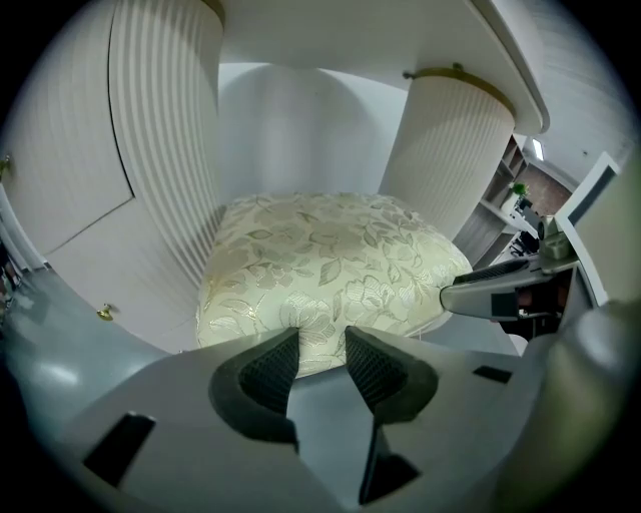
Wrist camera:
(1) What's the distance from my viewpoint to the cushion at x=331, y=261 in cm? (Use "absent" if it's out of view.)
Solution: 12.6 centimeters.
